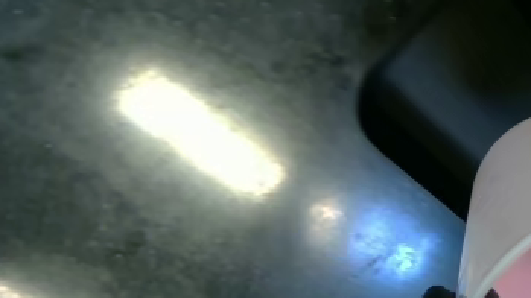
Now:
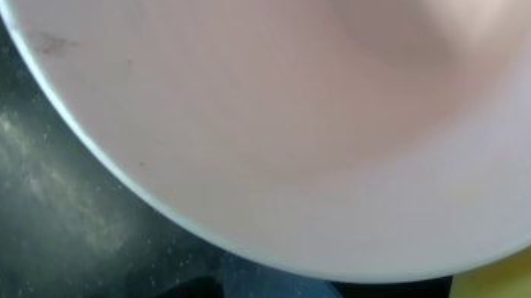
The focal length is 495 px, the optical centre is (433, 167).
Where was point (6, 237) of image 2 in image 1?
out of view
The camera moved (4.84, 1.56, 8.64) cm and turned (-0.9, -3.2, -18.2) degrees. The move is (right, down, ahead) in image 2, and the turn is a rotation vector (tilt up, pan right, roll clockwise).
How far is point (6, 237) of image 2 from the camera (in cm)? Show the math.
Same point in image 1: out of view, so can't triangulate
Depth ≈ 15.5 cm
